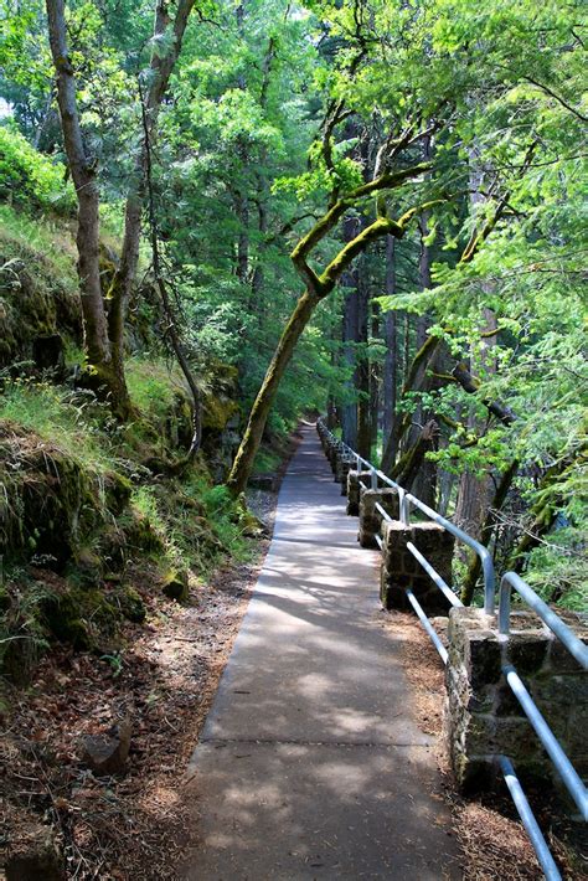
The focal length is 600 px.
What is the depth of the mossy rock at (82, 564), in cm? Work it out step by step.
Edges: (86, 546), (86, 587)
Physical size ~ 31.2 cm
Size in the image = 587 - 546 = 41 px
Distance = focal length * physical size / size in the image = 600 * 31.2 / 41 = 456.6 cm
